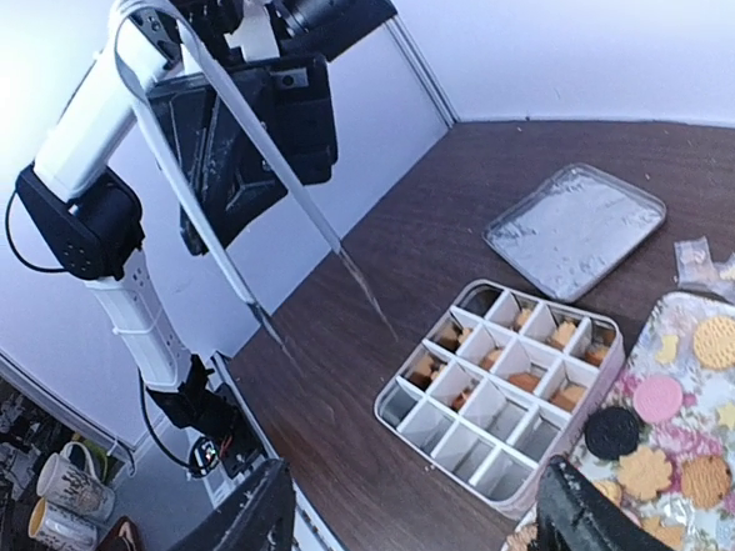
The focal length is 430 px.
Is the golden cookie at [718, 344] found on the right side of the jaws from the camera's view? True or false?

True.

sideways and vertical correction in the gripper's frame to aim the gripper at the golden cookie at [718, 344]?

10.3 in right, then 3.8 in down.

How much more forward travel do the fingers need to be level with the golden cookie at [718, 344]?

6.7 in.

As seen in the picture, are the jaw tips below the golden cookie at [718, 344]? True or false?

True.

